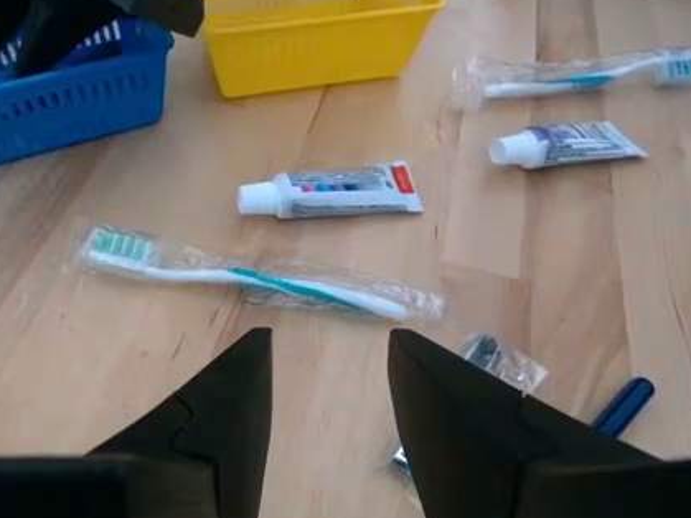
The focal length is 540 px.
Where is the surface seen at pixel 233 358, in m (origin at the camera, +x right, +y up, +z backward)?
(-0.019, -0.017, -0.088)

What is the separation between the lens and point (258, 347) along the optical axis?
0.308 feet

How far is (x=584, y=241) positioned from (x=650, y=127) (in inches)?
4.74

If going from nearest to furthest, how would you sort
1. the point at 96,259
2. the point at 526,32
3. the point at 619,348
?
the point at 96,259, the point at 619,348, the point at 526,32

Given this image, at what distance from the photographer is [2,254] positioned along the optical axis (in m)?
0.257

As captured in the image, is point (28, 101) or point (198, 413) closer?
point (198, 413)

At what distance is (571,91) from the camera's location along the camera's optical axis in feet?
1.263

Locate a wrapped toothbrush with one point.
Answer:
[254, 276]

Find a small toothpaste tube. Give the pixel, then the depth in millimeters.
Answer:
(329, 192), 283 millimeters

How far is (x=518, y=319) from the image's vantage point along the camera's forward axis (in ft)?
0.892

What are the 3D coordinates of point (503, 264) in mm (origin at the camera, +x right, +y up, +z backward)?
(81, -3, -290)

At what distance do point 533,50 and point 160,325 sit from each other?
13.22 inches

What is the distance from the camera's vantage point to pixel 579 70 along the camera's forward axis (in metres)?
0.387

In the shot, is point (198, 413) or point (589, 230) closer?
point (198, 413)

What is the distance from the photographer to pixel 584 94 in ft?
1.261

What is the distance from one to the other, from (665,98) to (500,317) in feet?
0.765

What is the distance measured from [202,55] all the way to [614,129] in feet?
0.911

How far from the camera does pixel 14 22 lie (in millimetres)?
293

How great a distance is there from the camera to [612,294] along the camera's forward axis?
28.7 centimetres
